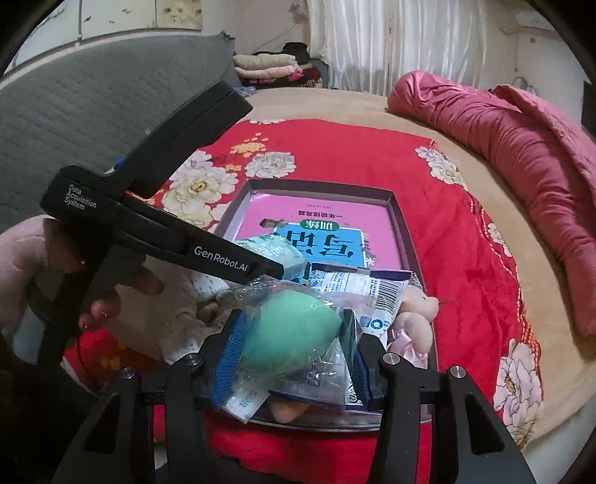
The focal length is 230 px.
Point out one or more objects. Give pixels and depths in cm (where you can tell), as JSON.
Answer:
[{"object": "small plush toy", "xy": [413, 312], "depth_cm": 14.9}, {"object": "tissue pack", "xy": [275, 253]}, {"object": "rolled crimson quilt", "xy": [521, 156]}, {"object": "clear bag", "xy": [290, 335]}]

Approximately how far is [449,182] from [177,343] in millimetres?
544

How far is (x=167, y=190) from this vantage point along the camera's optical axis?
408mm

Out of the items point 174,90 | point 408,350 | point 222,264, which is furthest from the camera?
point 174,90

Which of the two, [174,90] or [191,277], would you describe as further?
[174,90]

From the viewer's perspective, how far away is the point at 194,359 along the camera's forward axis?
7.5 centimetres

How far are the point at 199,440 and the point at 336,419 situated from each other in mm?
127

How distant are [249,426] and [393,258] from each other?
0.778 ft

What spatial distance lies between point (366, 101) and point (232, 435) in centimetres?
143.7

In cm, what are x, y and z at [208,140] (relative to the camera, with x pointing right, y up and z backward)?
(-4.3, 5.7, -9.9)

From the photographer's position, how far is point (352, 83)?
81.38 inches

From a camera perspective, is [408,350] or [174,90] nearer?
[408,350]

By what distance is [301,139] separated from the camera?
1.746 ft

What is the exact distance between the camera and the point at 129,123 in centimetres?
66.5

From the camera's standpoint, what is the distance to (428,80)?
2.208 ft

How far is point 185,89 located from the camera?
93.9 cm

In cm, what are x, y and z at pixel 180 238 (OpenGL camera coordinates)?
(-4.8, 0.7, -8.9)

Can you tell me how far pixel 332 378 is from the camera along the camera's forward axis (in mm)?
114
